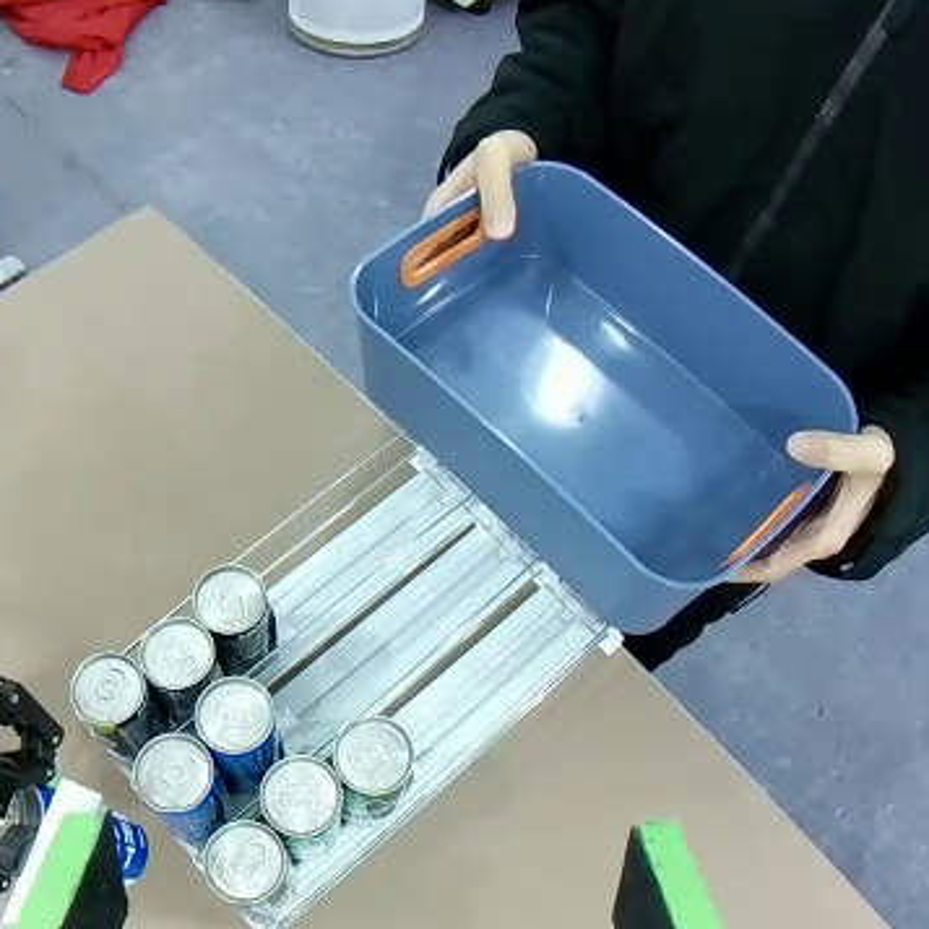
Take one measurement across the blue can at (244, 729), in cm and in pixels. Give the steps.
Actual span ≈ 4.5 cm
Edge pixels: (212, 750), (271, 713)
Span in pixels = √((271 − 212)² + (750 − 713)²) = 70 px
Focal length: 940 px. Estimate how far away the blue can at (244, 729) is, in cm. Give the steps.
Distance = focal length × actual span ÷ span in pixels = 940 × 4.5 ÷ 70 = 60.4 cm
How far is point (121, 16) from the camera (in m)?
2.373
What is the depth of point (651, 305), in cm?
60.7
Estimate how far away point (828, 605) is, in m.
1.775
